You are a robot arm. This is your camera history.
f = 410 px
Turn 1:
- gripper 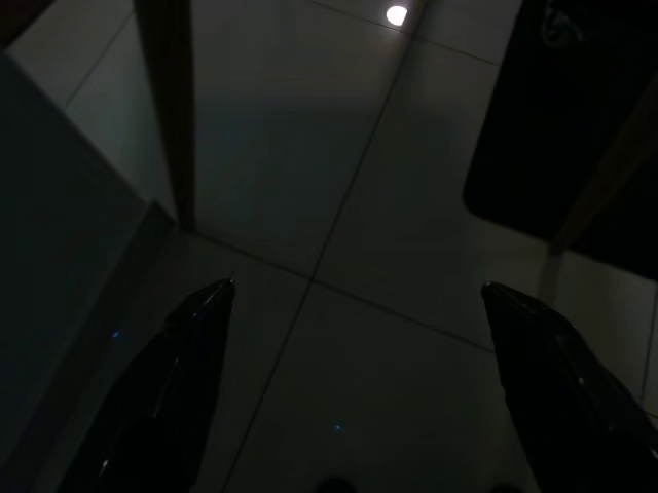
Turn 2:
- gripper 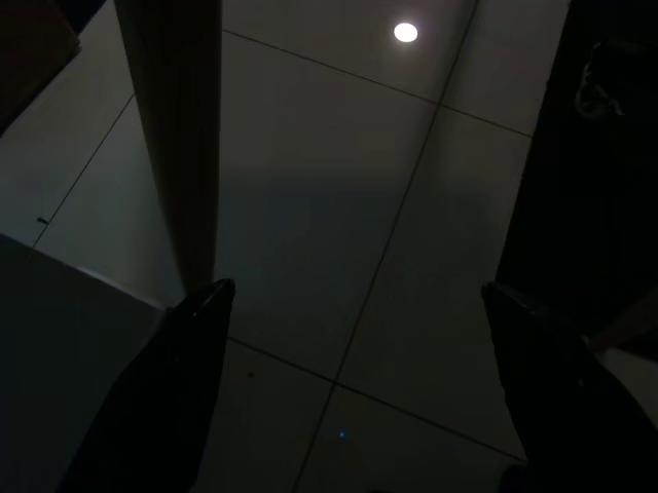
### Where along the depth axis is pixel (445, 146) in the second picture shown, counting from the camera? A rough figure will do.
Approximately 34 inches.

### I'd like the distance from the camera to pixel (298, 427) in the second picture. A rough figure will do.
Roughly 27 inches.

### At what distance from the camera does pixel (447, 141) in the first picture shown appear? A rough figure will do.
I'd say 34 inches.

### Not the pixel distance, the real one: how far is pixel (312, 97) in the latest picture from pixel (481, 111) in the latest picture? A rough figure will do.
The distance is about 15 inches.

